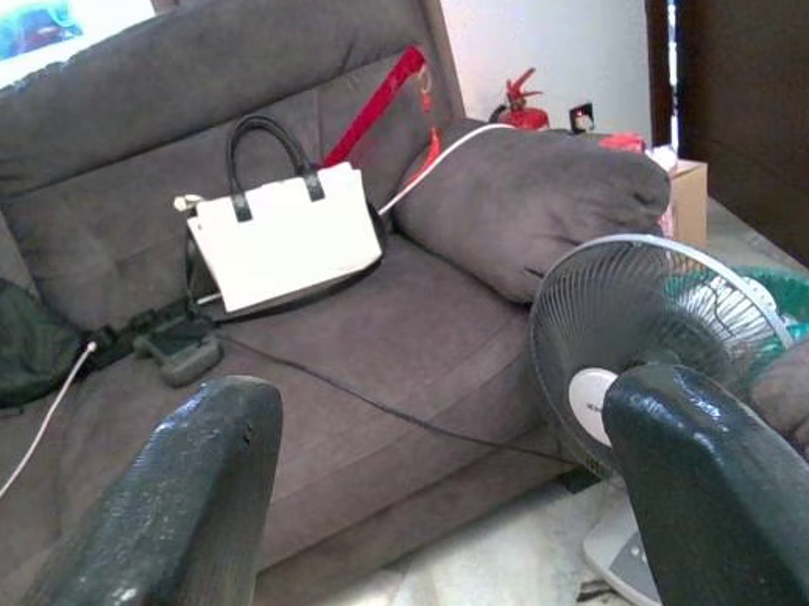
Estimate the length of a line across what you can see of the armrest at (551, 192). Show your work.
Physical size ~ 31.8 cm
Edge pixels: (439, 255), (623, 152)
Apparent size = sqrt((623 - 439)**2 + (255 - 152)**2) = 211 px
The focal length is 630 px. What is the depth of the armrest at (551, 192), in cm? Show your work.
Depth = focal length * physical size / apparent size = 630 * 31.8 / 211 = 94.9 cm
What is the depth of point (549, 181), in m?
0.89
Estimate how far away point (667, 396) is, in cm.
8.7
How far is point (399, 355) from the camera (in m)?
0.88
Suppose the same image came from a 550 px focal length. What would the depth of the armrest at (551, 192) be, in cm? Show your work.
Depth = focal length * physical size / apparent size = 550 * 31.8 / 211 = 82.9 cm
